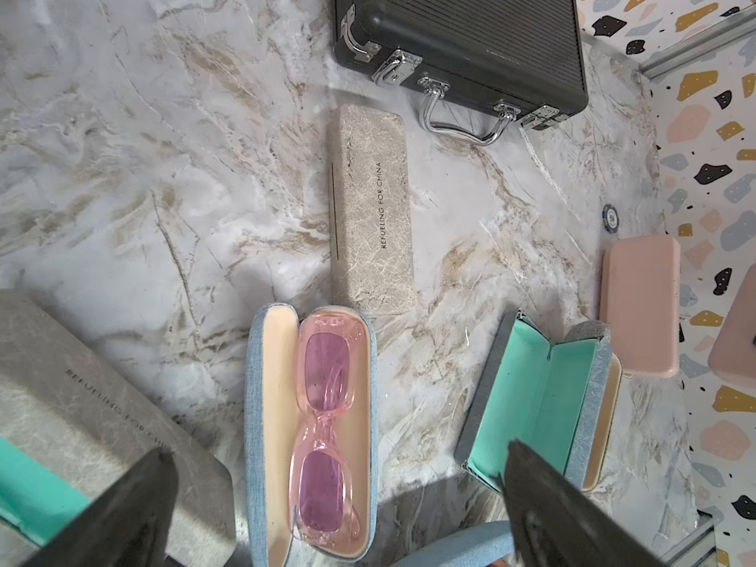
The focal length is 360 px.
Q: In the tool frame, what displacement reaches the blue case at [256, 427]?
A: 4.8 cm to the left, 8.9 cm down, 8.4 cm forward
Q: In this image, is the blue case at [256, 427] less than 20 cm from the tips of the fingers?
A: yes
